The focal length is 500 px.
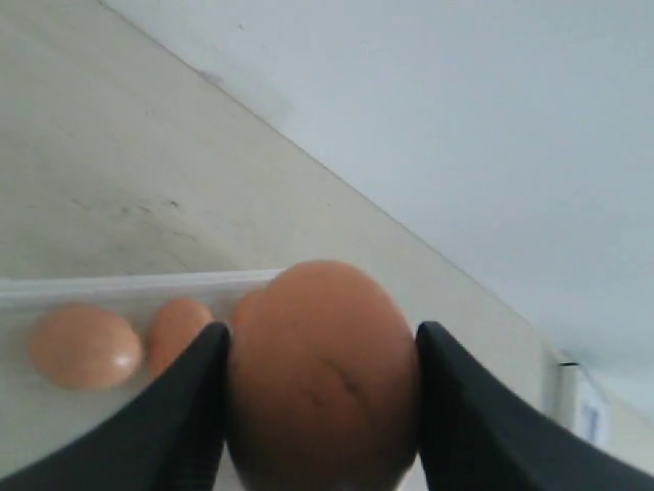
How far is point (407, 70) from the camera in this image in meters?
0.370

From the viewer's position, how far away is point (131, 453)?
68mm

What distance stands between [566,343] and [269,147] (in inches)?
19.76

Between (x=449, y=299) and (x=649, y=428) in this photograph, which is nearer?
(x=449, y=299)

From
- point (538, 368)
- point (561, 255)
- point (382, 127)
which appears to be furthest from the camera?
point (538, 368)

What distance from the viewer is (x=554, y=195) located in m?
0.448

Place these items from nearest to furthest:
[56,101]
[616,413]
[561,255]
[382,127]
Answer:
[56,101] < [382,127] < [561,255] < [616,413]

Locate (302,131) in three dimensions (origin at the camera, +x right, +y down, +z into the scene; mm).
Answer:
(-20, -83, 448)

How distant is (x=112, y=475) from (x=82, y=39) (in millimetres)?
360

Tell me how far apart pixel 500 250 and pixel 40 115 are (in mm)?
437

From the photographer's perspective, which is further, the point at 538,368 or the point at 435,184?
the point at 538,368

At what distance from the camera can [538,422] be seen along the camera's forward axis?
3.06 inches

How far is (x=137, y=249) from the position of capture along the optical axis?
333 mm

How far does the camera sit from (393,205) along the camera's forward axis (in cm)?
51.0

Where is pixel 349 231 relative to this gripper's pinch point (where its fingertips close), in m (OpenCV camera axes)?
(0.024, -0.025, 0.361)

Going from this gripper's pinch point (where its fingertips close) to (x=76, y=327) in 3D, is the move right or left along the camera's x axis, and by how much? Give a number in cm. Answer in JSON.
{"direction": "left", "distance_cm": 12.9}

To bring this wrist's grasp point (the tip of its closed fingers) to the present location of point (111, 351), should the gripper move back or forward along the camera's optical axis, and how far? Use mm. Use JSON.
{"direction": "forward", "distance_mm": 146}

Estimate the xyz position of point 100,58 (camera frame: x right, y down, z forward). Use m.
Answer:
(-0.158, -0.117, 0.357)

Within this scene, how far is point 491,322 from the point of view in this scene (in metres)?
0.601

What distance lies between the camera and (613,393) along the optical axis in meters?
0.792

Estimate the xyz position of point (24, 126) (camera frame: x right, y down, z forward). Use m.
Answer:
(-0.182, -0.059, 0.307)

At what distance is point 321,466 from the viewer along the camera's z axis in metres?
0.085

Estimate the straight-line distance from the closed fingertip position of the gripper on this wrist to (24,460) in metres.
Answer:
0.224

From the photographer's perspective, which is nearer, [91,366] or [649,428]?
[91,366]

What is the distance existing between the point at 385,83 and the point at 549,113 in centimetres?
12.2

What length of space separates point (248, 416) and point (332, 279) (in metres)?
0.029

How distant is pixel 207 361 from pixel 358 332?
29mm
